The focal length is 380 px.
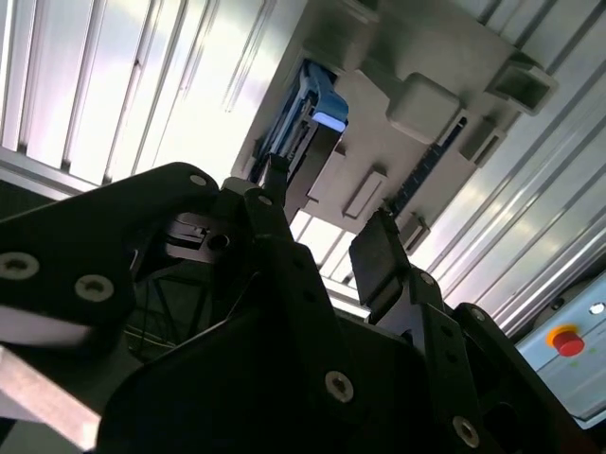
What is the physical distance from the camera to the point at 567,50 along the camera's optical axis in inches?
12.50

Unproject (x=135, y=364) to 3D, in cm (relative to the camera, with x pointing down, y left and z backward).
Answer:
(2.4, 2.9, -6.5)

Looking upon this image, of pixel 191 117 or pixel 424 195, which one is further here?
pixel 424 195

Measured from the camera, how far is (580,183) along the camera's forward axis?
38.3 cm

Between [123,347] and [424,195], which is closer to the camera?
[123,347]

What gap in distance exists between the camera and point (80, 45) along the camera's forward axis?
1.018 ft

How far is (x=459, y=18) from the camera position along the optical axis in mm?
297

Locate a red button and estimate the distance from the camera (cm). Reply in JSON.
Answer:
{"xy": [565, 341], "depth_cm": 42.0}

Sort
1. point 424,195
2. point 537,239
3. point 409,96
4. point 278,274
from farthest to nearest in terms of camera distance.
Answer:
point 537,239
point 424,195
point 409,96
point 278,274

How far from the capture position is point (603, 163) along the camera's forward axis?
372 mm

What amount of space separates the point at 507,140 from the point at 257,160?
0.785ft

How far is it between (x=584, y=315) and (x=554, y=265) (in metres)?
0.064

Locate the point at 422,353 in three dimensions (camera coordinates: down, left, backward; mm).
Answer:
(29, -28, -85)

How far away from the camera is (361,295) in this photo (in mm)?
133

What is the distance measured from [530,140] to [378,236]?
30.1cm

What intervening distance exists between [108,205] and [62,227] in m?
0.012

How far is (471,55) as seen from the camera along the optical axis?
1.020ft

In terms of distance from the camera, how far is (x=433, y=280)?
0.120 metres
